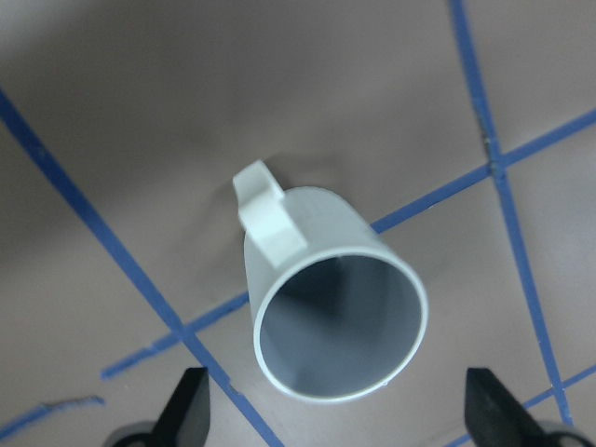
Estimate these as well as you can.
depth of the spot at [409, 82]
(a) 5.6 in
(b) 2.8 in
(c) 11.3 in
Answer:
(c)
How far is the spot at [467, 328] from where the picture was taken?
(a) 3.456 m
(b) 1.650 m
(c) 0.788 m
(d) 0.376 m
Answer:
(d)
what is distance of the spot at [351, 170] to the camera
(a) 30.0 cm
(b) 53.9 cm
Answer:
(a)
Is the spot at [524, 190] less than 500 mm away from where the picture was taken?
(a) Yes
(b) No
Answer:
(a)
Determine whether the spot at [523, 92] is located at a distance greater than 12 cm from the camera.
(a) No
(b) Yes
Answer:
(b)
